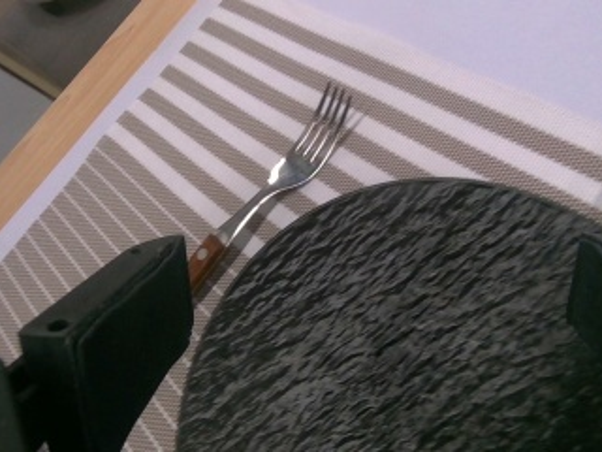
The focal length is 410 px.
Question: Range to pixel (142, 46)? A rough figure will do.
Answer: About 35 cm

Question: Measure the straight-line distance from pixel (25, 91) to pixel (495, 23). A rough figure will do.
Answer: About 135 cm

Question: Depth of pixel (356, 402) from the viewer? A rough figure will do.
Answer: About 17 cm

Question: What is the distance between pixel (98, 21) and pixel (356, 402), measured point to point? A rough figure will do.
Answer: About 169 cm

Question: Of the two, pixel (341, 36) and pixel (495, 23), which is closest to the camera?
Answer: Pixel (495, 23)

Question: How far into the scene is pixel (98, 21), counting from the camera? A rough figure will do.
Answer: About 148 cm

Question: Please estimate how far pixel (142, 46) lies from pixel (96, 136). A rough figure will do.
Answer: About 10 cm

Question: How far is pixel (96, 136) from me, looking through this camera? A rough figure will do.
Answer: About 31 cm

